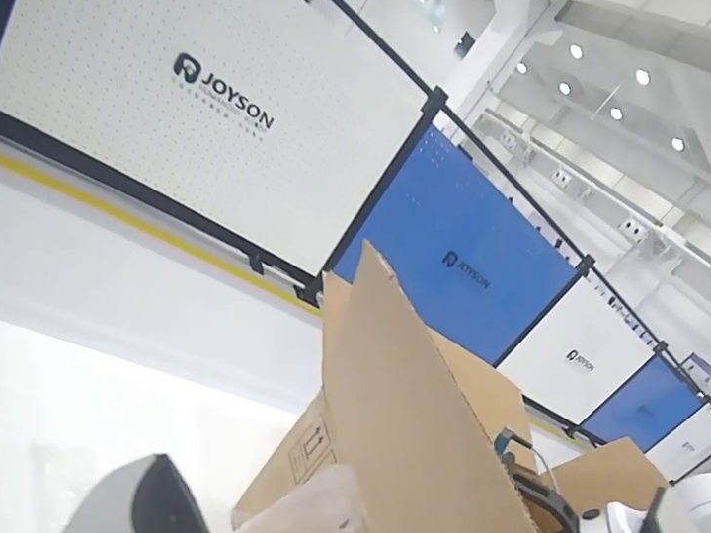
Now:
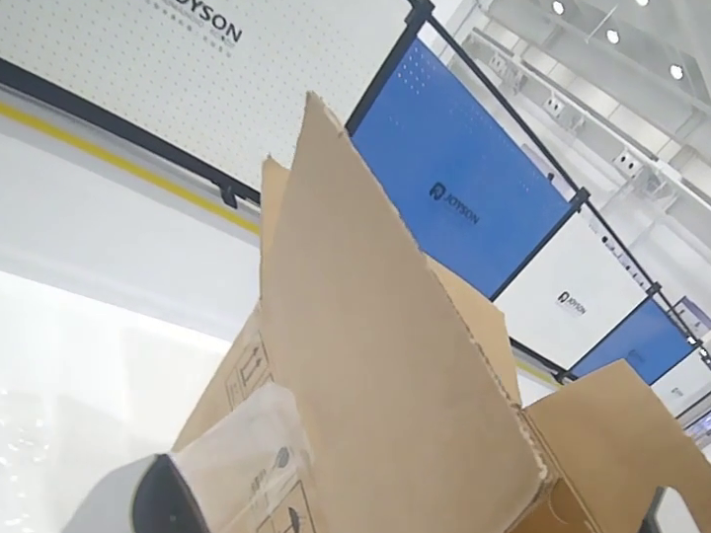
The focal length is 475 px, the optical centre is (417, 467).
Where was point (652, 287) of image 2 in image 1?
[659, 345]
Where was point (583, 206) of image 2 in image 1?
[588, 271]
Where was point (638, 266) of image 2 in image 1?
[644, 326]
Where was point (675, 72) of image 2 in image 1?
[677, 144]
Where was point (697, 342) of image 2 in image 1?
[707, 398]
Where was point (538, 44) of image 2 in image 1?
[546, 122]
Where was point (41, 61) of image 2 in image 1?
[91, 142]
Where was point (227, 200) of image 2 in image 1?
[255, 268]
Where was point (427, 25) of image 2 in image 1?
[441, 112]
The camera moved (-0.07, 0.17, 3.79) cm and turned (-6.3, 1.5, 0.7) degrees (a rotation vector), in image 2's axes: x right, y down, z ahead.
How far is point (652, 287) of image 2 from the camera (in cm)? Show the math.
In image 1: (659, 345)
Lens distortion: small
Corrected for the turn = (659, 345) rotated by (6.3, -1.5, -0.7) degrees = (650, 287)
Parallax in x = 650 − 652 = -2 px, too small to triangulate
Estimated depth ≈ 362.4 cm
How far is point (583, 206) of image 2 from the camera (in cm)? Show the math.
In image 1: (588, 271)
Lens distortion: small
Corrected for the turn = (588, 271) rotated by (6.3, -1.5, -0.7) degrees = (580, 207)
Parallax in x = 580 − 583 = -3 px, too small to triangulate
Estimated depth ≈ 278.6 cm
